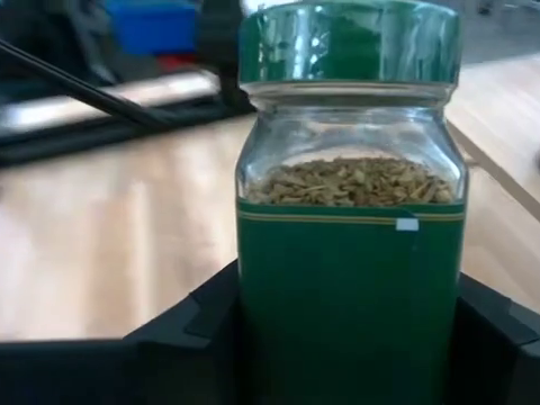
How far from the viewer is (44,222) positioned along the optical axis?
45.7 centimetres

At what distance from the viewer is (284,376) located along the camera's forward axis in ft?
0.244

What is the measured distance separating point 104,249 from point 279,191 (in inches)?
15.72

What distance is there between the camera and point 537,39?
2418 mm

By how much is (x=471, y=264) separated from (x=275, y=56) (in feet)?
1.204

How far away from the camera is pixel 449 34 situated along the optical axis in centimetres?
6.2

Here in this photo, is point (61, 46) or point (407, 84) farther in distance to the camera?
point (61, 46)

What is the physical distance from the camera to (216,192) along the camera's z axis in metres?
0.466

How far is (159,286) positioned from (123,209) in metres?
0.131

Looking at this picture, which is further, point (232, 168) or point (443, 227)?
point (232, 168)

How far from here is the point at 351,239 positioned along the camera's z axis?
6.5 cm

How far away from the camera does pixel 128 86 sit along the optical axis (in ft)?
2.222

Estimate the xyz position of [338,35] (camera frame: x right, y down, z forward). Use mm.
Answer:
(11, -28, 60)

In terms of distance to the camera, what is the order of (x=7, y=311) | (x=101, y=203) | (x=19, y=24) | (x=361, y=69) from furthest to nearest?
(x=19, y=24)
(x=101, y=203)
(x=7, y=311)
(x=361, y=69)

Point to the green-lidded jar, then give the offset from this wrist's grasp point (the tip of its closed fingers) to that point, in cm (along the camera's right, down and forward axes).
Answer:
(349, 214), offset (-0.7, -1.7, -4.3)

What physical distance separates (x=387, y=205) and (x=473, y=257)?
0.359 meters

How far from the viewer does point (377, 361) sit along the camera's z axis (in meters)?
0.070

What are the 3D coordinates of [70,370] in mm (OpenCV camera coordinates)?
(-19, 16, 37)
